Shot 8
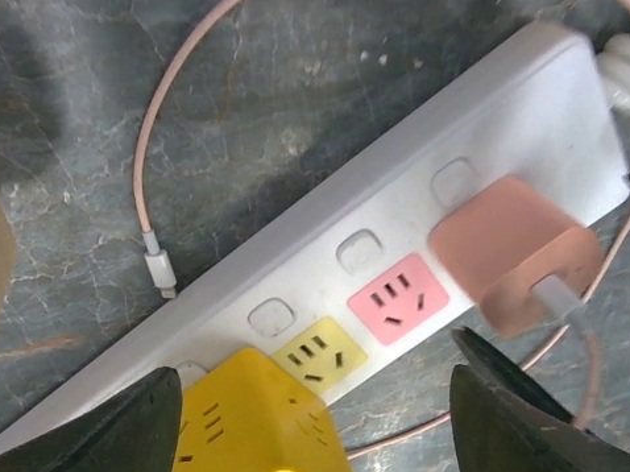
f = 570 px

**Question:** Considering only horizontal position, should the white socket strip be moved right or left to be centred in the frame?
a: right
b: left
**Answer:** b

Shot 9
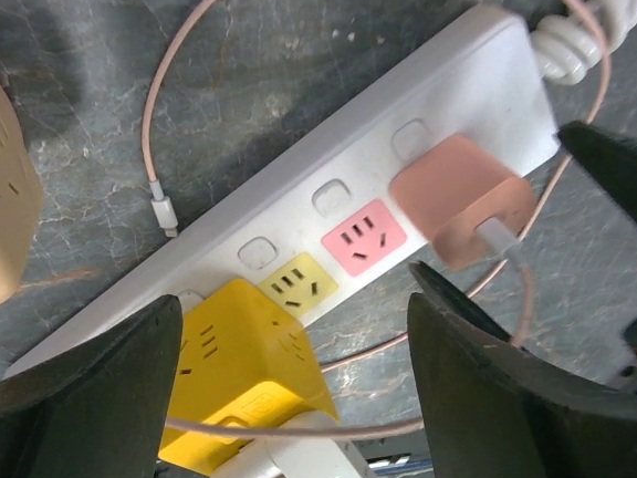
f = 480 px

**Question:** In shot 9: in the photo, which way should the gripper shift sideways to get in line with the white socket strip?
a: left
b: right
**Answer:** b

